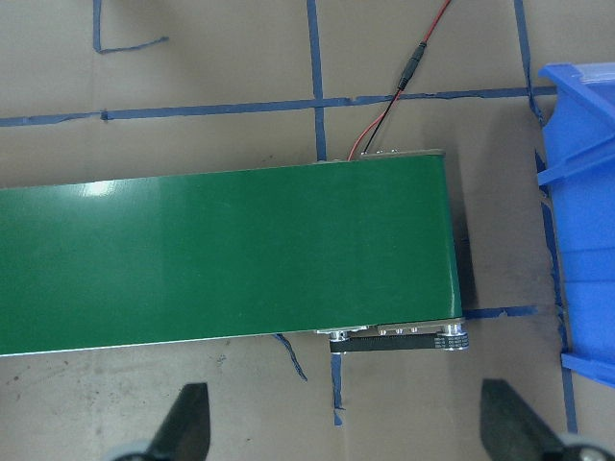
(1) Which of the spot at pixel (435, 159) and the spot at pixel (507, 263) is the camera farther from?
Solution: The spot at pixel (507, 263)
(2) does the spot at pixel (367, 98) exceed 100 cm in distance from the camera
Return a boolean.
Solution: False
(3) Depth of the spot at pixel (107, 418) from the viewer?
Solution: Approx. 45.5 cm
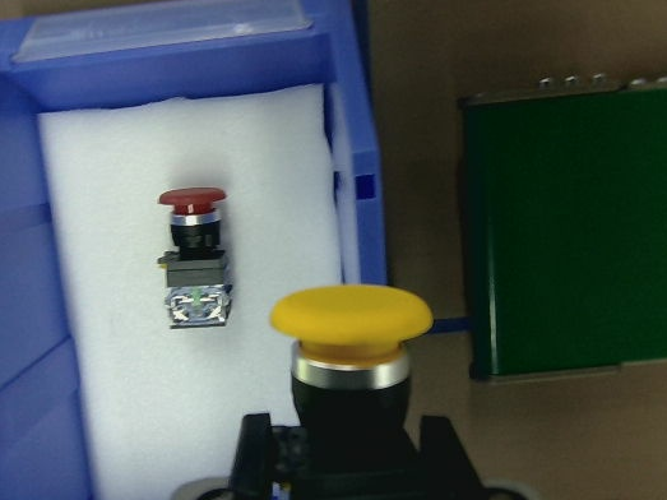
(4) does the spot at pixel (287, 384) exceed 76 cm in distance from the camera
Return a boolean.
Solution: False
(5) Depth of the spot at pixel (617, 137) from the viewer?
Solution: Approx. 32.3 cm
